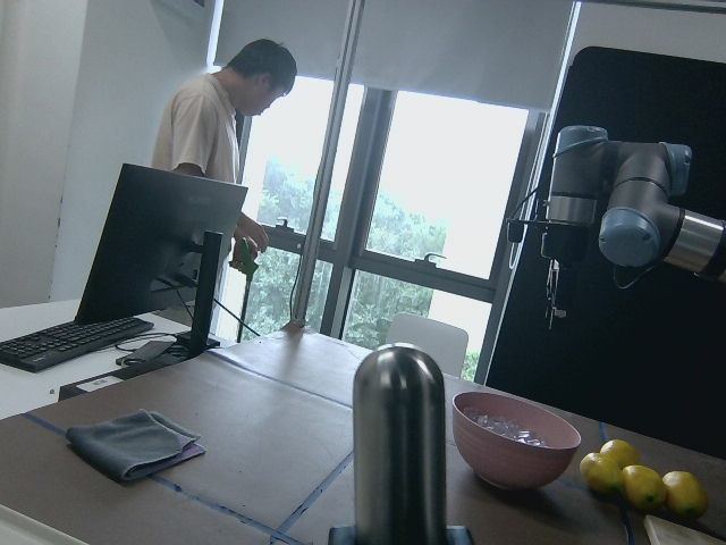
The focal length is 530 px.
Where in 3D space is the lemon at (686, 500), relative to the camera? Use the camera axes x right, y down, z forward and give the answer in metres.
(0.487, 0.338, 0.791)
